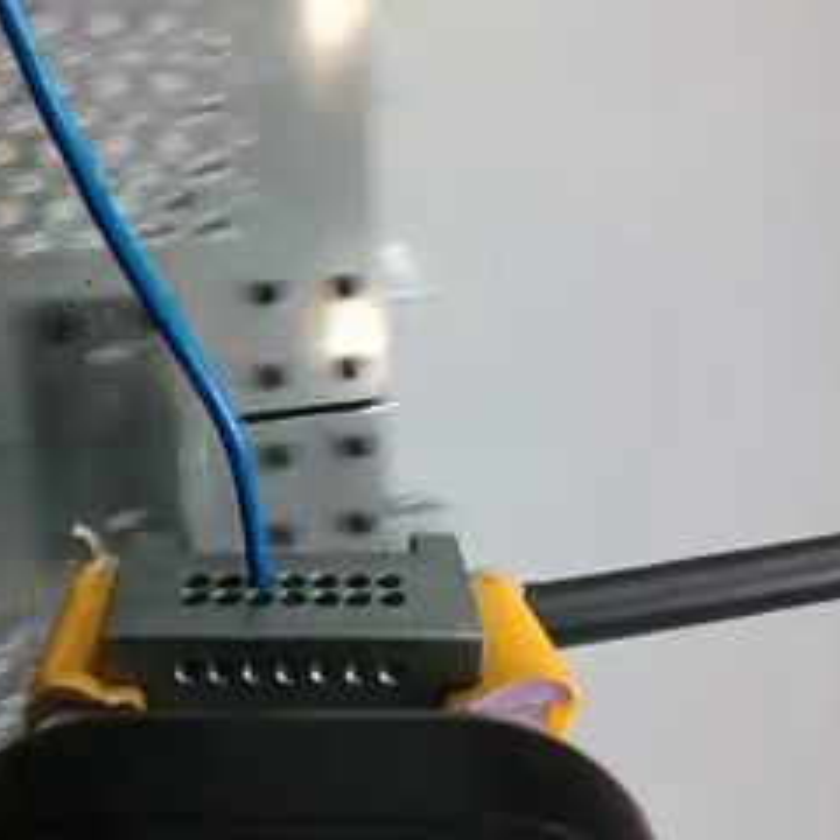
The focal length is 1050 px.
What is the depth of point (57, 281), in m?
0.368
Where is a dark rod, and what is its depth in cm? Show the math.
Position in the image: (754, 568)
Opposite edges: (769, 547), (779, 606)
Apparent size = √((779 - 769)² + (606 - 547)²) = 60 px
Physical size ≈ 2.6 cm
Distance from the camera = focal length · physical size / apparent size = 1050 · 2.6 / 60 = 45.5 cm
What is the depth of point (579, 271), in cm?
42.8
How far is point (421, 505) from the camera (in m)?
0.439
